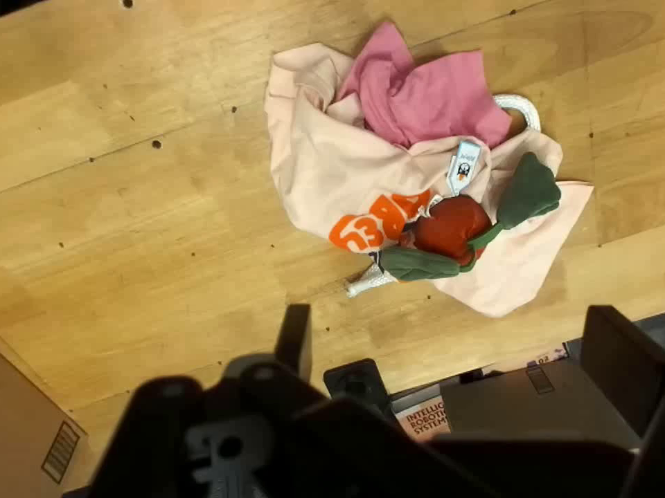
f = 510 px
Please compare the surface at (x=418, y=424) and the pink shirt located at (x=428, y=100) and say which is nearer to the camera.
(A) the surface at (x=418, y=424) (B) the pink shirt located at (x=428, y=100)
B
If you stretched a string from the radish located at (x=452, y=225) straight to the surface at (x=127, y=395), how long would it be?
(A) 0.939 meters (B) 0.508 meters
B
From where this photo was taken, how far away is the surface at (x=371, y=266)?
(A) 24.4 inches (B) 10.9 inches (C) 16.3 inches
A
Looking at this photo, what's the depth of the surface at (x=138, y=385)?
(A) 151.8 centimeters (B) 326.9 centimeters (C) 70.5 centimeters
C
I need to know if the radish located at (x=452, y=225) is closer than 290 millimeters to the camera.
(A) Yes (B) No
B
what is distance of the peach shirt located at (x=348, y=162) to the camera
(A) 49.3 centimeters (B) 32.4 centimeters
A
